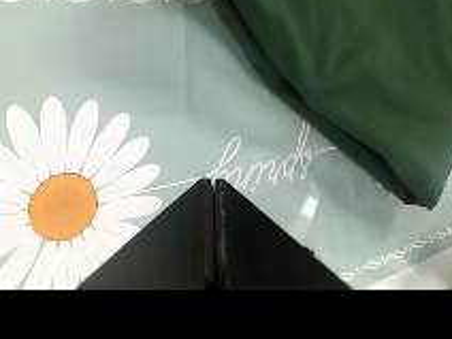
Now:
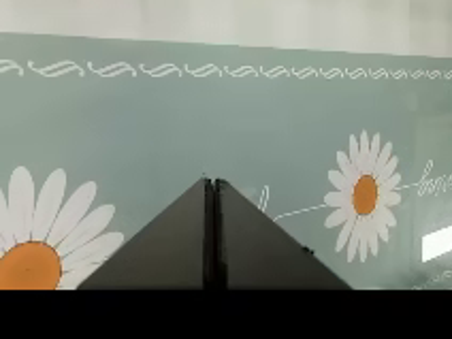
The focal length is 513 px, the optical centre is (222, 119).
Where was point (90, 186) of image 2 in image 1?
[124, 118]
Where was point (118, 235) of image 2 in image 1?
[154, 167]
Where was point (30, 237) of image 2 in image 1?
[65, 169]
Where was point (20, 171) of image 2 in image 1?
[51, 101]
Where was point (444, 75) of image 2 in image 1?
out of view
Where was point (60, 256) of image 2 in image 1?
[96, 188]
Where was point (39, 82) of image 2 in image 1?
[67, 8]
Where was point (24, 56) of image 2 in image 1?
out of view
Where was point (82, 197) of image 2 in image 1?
[115, 129]
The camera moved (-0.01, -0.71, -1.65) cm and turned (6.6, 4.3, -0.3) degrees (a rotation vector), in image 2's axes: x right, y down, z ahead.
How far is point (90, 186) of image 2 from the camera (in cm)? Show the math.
Match in image 1: (124, 118)
Lens distortion: small
Without the rotation = (124, 118) rotated by (-6.6, -4.3, 0.3) degrees = (82, 177)
Parallax in y = 177 − 186 = -9 px, too small to triangulate
Estimated depth ≈ 30.1 cm
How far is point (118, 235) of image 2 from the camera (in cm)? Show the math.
Match in image 1: (154, 167)
Lens distortion: small
Without the rotation = (154, 167) rotated by (-6.6, -4.3, 0.3) degrees = (112, 228)
Parallax in y = 228 − 235 = -7 px, too small to triangulate
Estimated depth ≈ 31.3 cm
